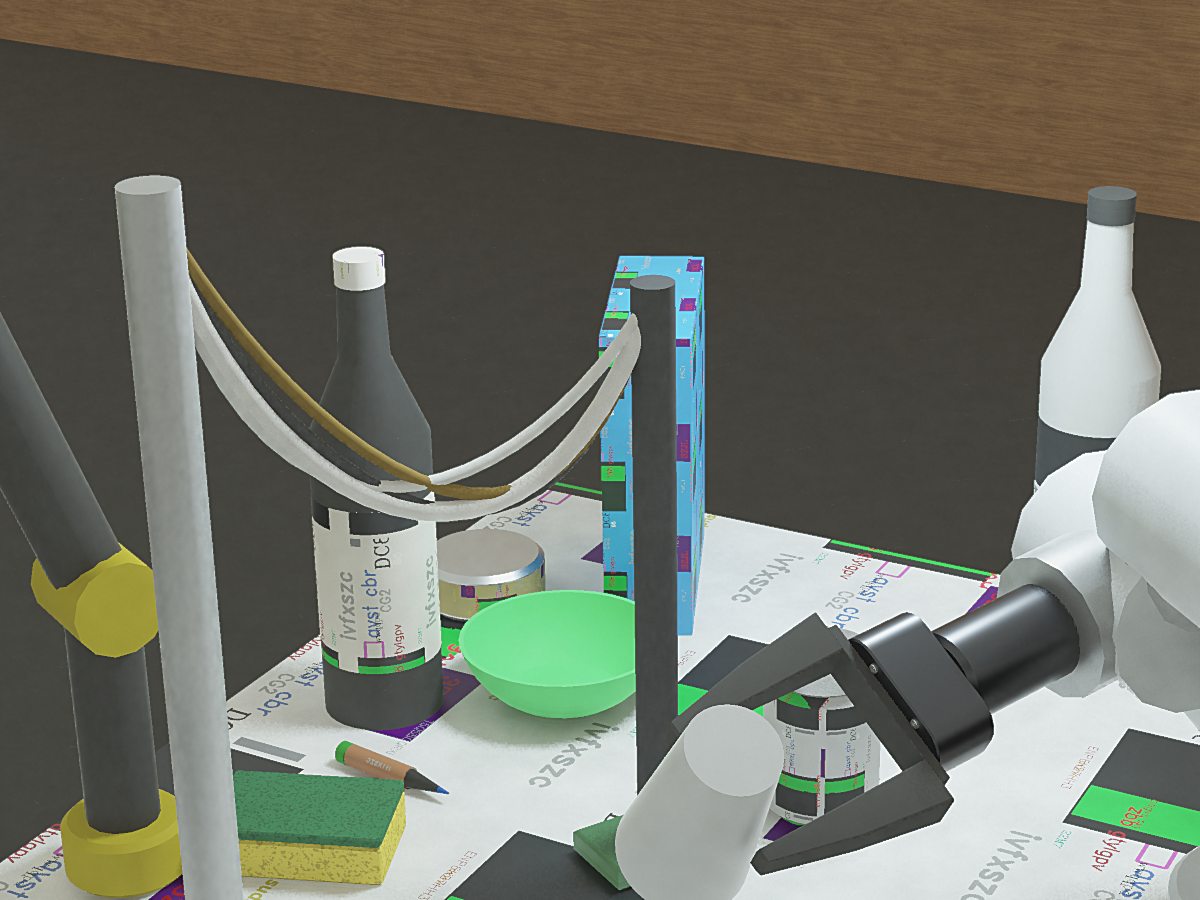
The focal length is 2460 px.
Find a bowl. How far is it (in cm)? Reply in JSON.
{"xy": [554, 651], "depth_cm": 161.5}
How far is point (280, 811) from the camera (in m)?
1.396
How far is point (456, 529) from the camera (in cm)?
376.5
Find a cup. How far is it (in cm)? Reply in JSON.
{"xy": [702, 809], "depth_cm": 110.8}
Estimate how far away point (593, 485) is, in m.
3.908
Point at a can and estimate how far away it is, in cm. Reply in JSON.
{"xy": [486, 570], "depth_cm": 167.1}
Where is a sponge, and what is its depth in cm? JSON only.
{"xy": [318, 826], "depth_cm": 138.1}
